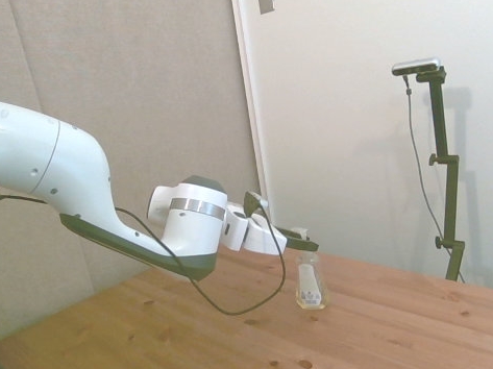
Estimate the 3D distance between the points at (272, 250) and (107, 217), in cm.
31.3
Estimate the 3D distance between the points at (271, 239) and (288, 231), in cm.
13.9
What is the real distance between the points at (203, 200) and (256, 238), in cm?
13.1
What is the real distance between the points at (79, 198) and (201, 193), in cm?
20.5
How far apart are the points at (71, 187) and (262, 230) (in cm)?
34.5
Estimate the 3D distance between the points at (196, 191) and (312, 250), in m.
0.304
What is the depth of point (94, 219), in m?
0.549
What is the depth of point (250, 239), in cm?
76.3
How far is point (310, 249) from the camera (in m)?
0.871
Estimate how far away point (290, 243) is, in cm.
84.5
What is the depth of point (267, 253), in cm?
76.8
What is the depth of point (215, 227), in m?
0.700
